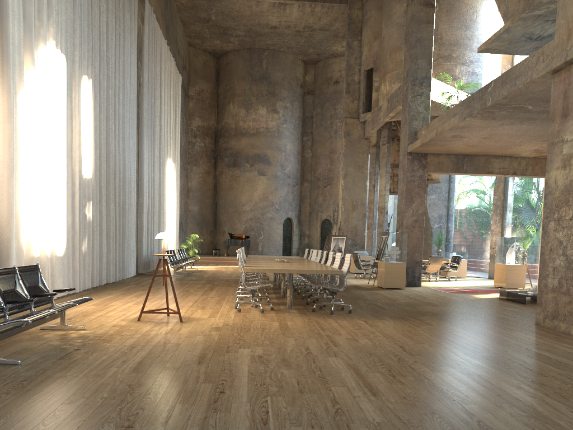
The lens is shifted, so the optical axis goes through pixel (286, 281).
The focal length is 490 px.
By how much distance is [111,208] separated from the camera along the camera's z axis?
1210 centimetres

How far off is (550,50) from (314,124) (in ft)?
71.6

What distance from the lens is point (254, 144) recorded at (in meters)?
26.9

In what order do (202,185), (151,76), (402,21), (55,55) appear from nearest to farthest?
(55,55), (151,76), (402,21), (202,185)

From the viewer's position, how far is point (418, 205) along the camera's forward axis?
1419 cm

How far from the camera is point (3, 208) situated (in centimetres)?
700

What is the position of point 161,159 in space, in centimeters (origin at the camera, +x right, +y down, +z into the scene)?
(-465, -455, 1838)

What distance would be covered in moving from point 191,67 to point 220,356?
82.9 ft

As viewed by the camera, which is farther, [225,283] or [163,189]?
[163,189]

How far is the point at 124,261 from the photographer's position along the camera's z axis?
1321 cm

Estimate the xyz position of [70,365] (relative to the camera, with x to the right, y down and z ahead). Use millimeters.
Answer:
(-1987, 775, 4518)

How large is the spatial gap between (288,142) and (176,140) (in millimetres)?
7987

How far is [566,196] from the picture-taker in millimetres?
7127

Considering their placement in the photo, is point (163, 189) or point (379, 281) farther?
point (163, 189)

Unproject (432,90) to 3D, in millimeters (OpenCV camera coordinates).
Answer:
(4506, -5882, 15143)

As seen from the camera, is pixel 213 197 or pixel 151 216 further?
pixel 213 197

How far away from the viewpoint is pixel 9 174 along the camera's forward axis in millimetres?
6994

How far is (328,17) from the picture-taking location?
2264cm

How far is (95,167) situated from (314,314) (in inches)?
235

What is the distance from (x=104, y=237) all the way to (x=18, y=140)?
4421 millimetres

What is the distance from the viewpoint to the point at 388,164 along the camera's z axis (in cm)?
2019

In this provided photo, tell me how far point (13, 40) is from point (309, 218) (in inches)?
904

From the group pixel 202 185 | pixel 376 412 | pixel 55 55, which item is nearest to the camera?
pixel 376 412
